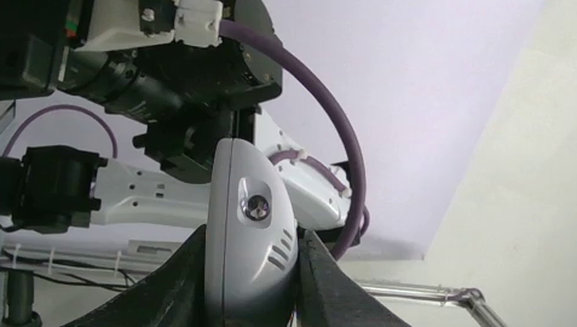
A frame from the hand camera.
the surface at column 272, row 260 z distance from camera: 11.6 cm
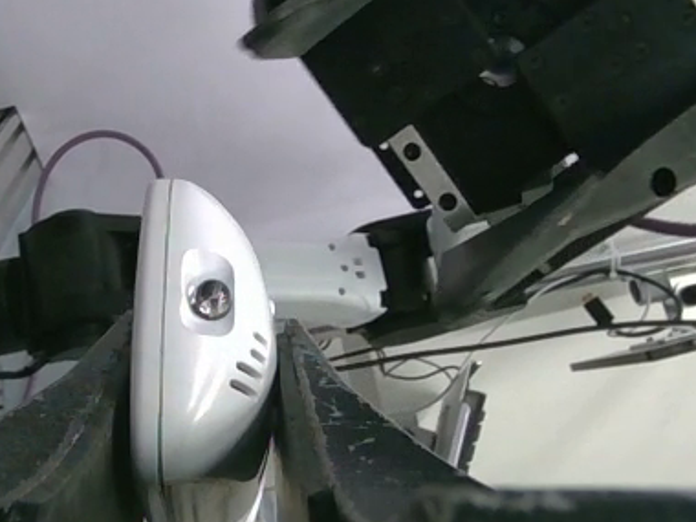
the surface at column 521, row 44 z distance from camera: 25.4 cm
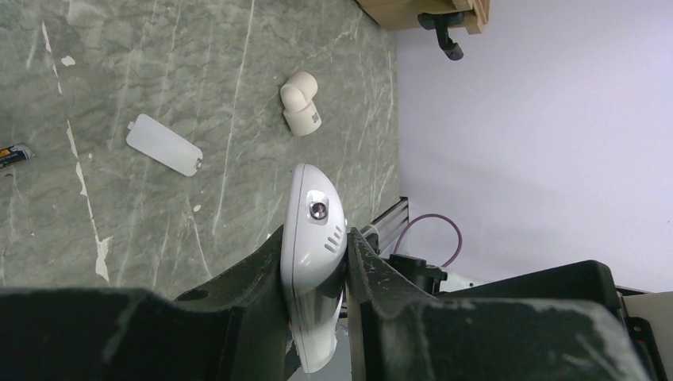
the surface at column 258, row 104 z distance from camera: 36.6 cm
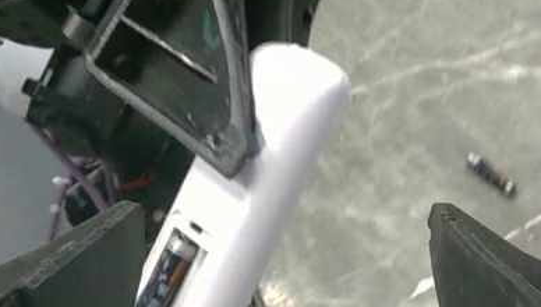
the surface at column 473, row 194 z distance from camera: 43.6 cm
